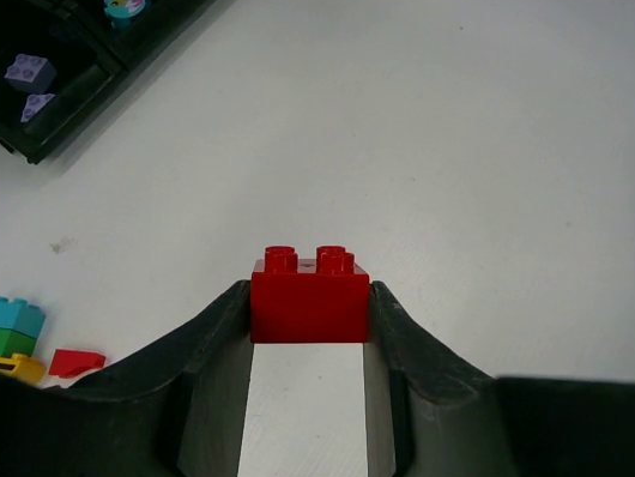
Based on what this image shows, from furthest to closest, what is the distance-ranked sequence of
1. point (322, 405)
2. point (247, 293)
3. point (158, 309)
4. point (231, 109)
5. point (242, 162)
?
point (231, 109)
point (242, 162)
point (158, 309)
point (322, 405)
point (247, 293)

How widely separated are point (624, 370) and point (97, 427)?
0.373m

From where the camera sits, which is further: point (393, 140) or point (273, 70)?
point (273, 70)

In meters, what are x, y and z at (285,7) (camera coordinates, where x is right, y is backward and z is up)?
(-0.034, -0.505, 0.250)

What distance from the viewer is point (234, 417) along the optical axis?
11.6 centimetres

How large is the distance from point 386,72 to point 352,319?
383mm

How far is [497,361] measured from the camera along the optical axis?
0.333m

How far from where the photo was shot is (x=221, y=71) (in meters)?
0.470

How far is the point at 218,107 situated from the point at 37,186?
18.0cm

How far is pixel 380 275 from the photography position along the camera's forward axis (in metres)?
0.367

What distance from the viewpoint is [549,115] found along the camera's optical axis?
42.1cm

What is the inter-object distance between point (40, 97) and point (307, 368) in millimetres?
355

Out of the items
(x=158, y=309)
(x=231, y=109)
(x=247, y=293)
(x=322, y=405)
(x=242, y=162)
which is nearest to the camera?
(x=247, y=293)

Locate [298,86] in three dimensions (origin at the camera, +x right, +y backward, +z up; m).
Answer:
(-0.018, -0.454, 0.147)

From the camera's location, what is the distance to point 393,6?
495 mm

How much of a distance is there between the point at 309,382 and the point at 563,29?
0.426 meters

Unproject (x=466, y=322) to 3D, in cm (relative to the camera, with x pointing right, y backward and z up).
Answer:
(11.1, -34.6, -6.3)

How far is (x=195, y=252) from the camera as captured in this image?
1.264 feet

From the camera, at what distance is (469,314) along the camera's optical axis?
34.9 centimetres

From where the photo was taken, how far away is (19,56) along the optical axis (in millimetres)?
461

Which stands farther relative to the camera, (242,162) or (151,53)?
(151,53)

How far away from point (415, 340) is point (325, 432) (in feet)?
0.827
